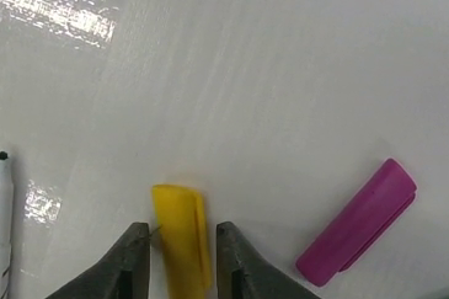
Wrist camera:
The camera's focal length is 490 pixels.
Question: Two claims: the purple cap at (x=386, y=196) is to the left of the yellow-capped pen at (x=178, y=204), or the purple cap at (x=386, y=196) is to the right of the yellow-capped pen at (x=178, y=204), from the camera's view. Which direction appears in the true claim: right or left?
Answer: Right

Question: If the arm carries something sideways from the yellow-capped pen at (x=178, y=204) to the purple cap at (x=386, y=196), which direction does it move across the picture, left or right?
Answer: Right

